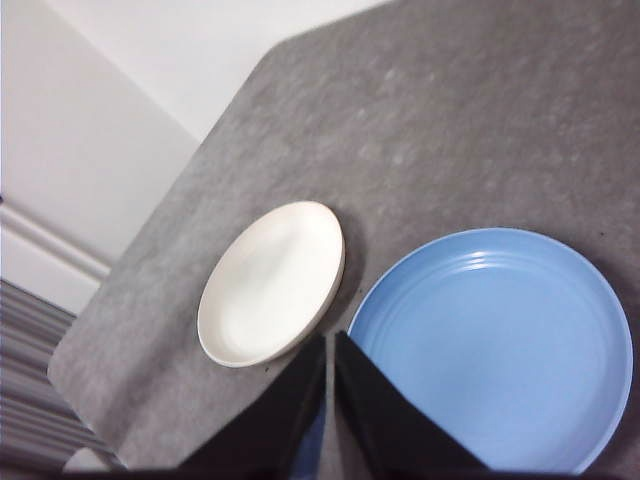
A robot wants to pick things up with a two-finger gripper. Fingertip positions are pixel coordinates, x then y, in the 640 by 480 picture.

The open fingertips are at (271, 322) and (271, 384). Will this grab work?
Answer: Yes

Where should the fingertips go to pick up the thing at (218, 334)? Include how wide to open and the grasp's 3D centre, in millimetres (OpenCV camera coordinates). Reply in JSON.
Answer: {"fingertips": [[284, 309], [297, 374]], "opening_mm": 79, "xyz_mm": [-37, 99, 440]}

